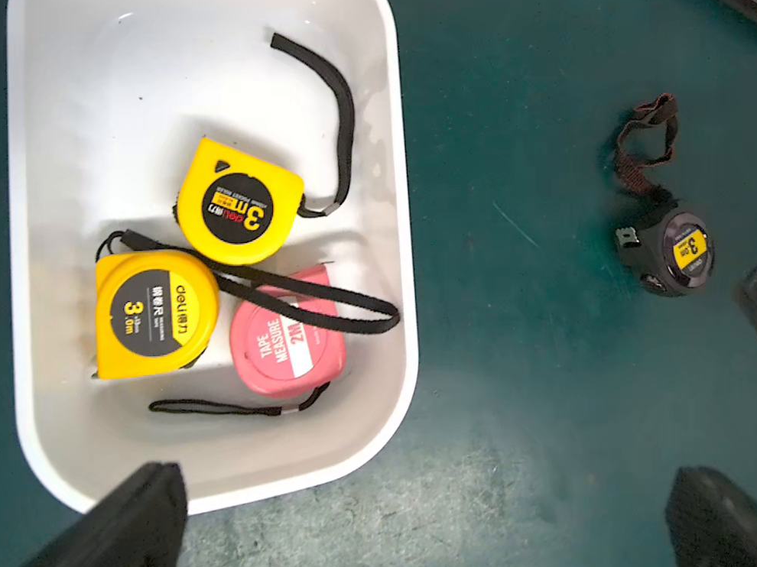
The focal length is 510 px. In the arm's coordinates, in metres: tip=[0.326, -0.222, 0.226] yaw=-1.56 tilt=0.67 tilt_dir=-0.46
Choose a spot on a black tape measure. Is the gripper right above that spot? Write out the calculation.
Black tape measure: pixel (668, 251)
Going straight down, the gripper lands at: (307, 354)
Gap right in the picture ≈ 0.233 m
Gap up in the picture ≈ 0.051 m
Picture right, in the arm's axes = (cos(yaw), sin(yaw)) = (cos(-1.56), sin(-1.56)) = (0.011, -1.000)
Picture up, in the arm's axes = (-sin(yaw), cos(yaw)) = (1.000, 0.011)
Move = gap right · picture right + gap up · picture up = 0.233 · (0.011, -1.000) + 0.051 · (1.000, 0.011) = (0.054, -0.232) m
Goal = tip + move = (0.326, -0.222) + (0.054, -0.232) = (0.380, -0.454) m
Distance to move = √(0.054² + (-0.232)²) = 0.238 m
Lined up (within 0.02 m)? 0.238 ≥ 0.02, so no
